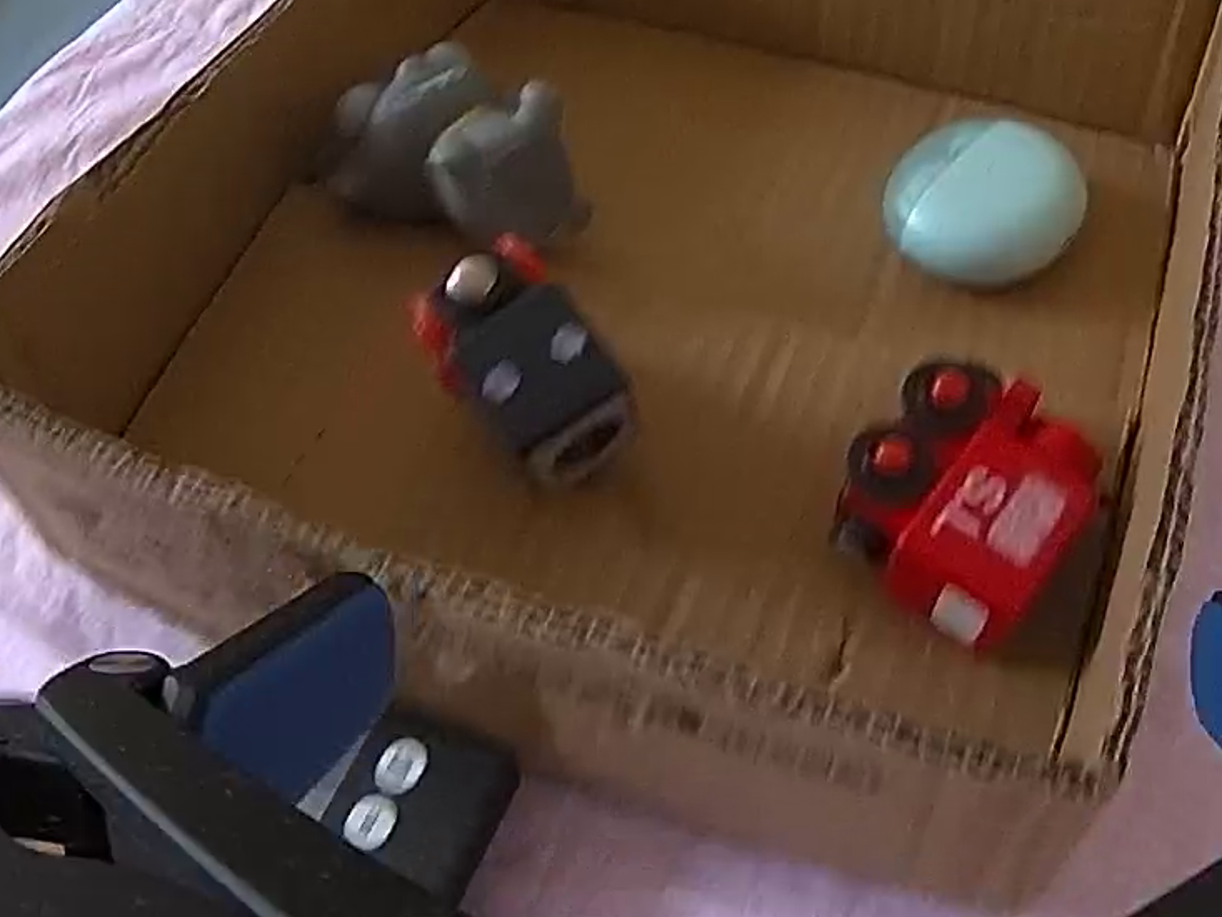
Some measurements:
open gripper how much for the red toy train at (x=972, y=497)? 48 millimetres
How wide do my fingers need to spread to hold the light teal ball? 54 millimetres
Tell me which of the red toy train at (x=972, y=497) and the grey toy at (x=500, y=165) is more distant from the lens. the grey toy
